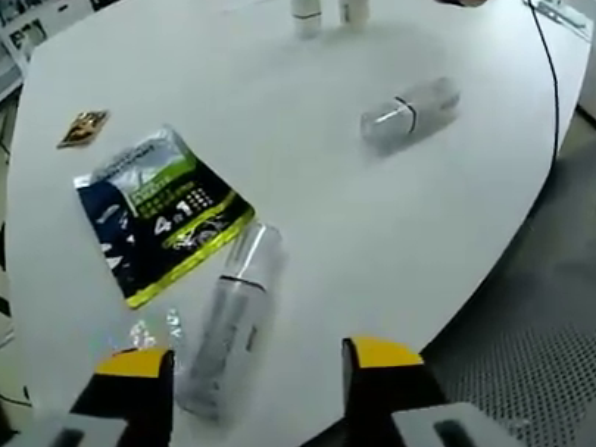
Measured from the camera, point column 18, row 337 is 17cm away.
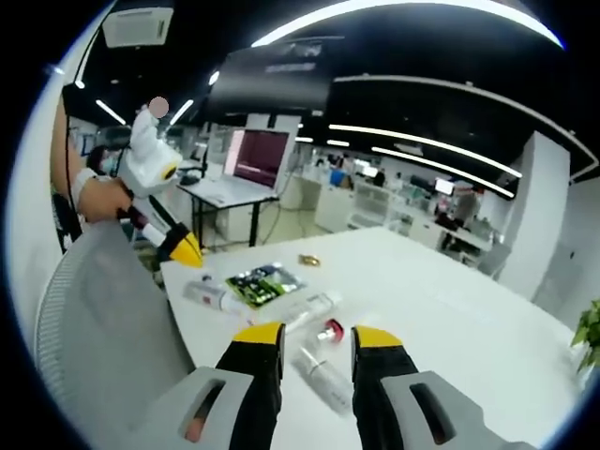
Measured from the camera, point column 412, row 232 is 230cm away.
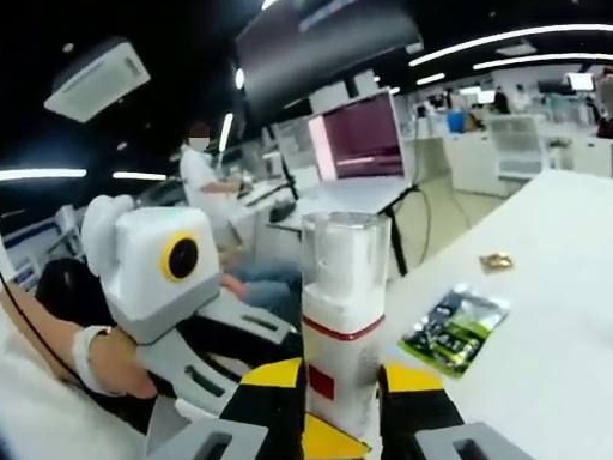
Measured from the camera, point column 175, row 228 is 12cm away.
